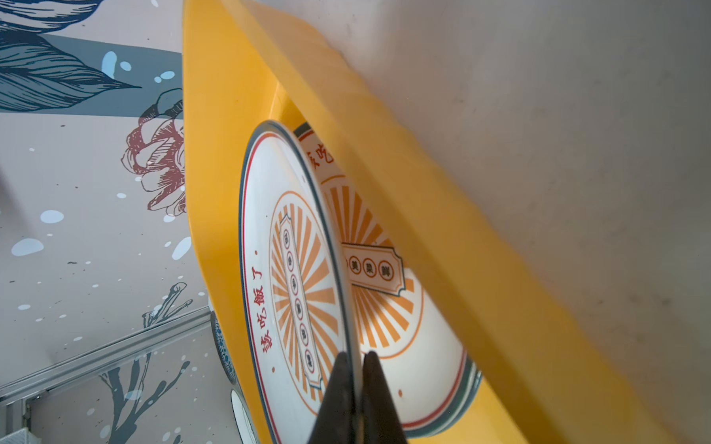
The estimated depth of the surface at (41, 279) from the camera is 43.5 centimetres.
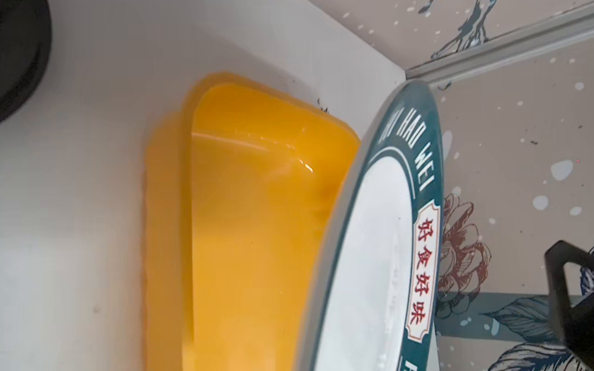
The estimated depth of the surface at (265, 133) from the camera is 35.8 centimetres.
